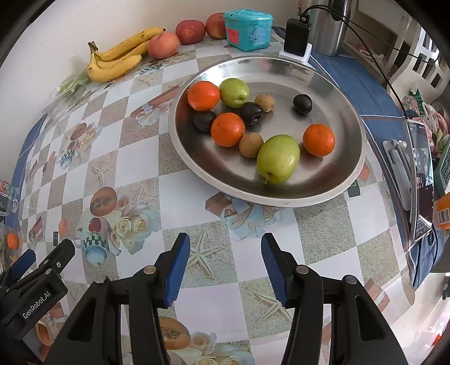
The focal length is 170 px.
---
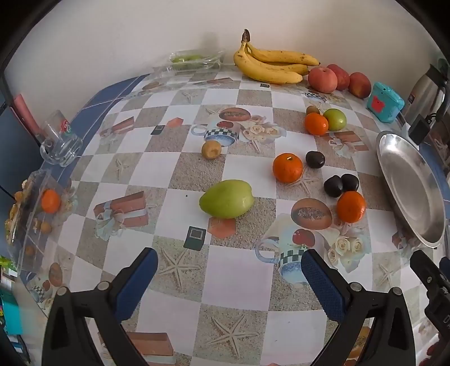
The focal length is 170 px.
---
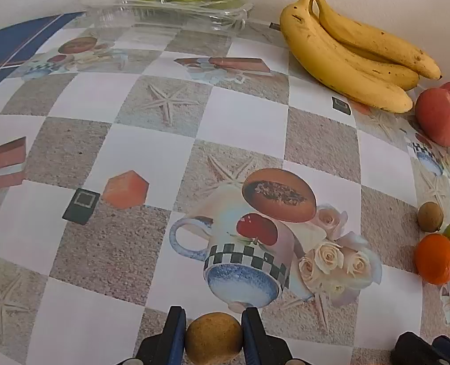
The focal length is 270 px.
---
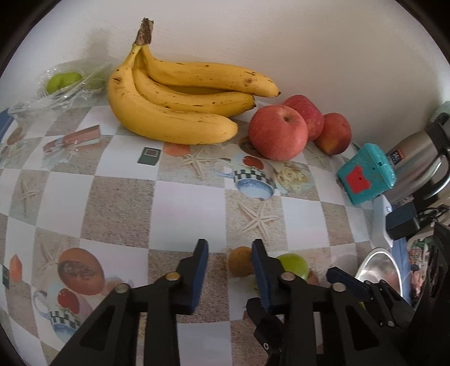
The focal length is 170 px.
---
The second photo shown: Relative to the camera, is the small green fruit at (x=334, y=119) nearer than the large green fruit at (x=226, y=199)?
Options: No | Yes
No
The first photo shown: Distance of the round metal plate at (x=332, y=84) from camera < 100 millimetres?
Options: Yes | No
No
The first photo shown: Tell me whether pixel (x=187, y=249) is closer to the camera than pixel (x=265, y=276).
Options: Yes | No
Yes
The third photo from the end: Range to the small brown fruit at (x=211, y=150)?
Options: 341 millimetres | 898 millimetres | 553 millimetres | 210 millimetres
210 millimetres
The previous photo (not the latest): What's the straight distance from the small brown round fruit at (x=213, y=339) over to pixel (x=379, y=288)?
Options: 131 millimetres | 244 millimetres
131 millimetres
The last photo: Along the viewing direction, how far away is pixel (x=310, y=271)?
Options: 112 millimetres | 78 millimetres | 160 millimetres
160 millimetres
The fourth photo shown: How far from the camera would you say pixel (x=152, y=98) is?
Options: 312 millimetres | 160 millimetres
160 millimetres
